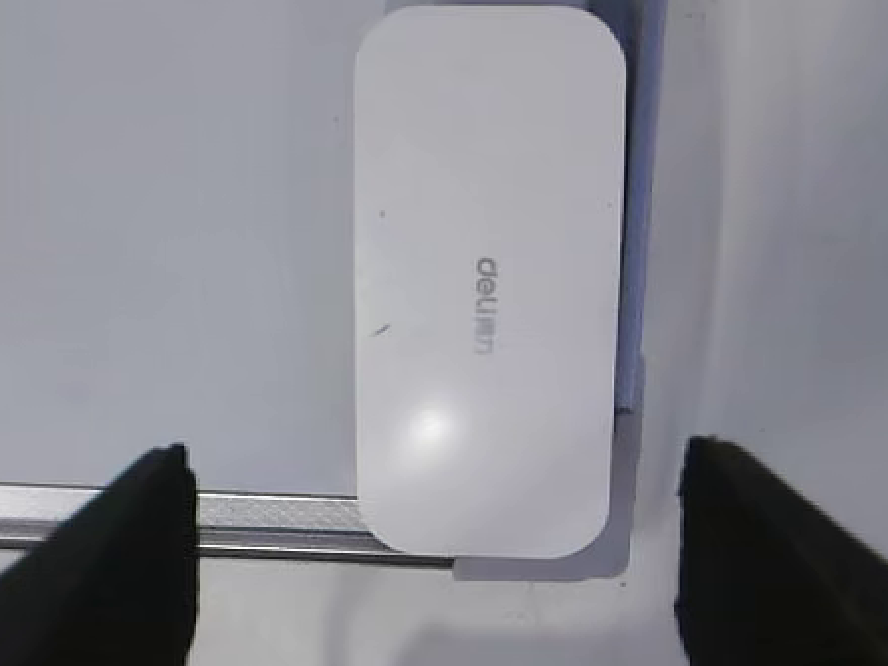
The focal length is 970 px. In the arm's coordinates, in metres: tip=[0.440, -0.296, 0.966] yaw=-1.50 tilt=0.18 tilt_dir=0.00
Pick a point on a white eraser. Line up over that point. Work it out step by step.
White eraser: pixel (488, 278)
Spot straight below the gripper: (418, 301)
Offset right in the picture ~ 0.016 m
Offset up in the picture ~ 0.005 m
Picture right, in the arm's axes = (cos(yaw), sin(yaw)) = (cos(-1.50), sin(-1.50)) = (0.071, -0.997)
Picture up, in the arm's axes = (-sin(yaw), cos(yaw)) = (0.997, 0.071)
Move = offset right * picture right + offset up * picture up = 0.016 * (0.071, -0.997) + 0.005 * (0.997, 0.071) = (0.006, -0.016) m
Target = tip + move = (0.440, -0.296) + (0.006, -0.016) = (0.446, -0.312) m
Distance to move = sqrt(0.006**2 + (-0.016)**2) = 0.017 m
Lined up before moving (within 0.02 m)? 0.017 < 0.02, so yes
